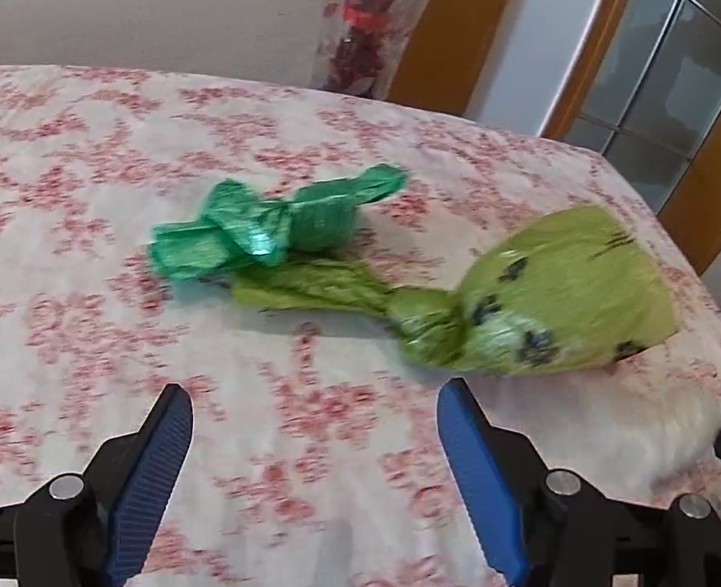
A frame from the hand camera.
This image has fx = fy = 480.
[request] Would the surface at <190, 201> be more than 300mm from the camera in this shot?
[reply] No.
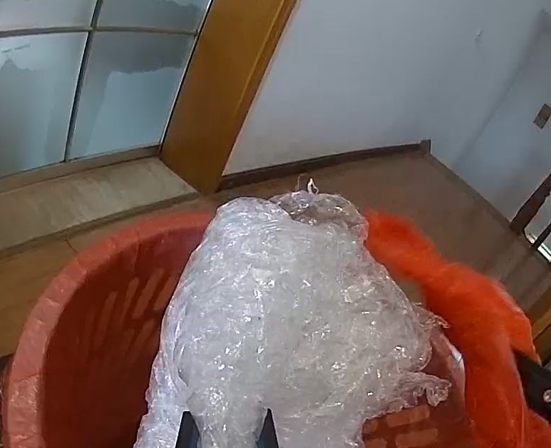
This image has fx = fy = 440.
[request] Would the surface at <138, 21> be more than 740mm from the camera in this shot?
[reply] Yes.
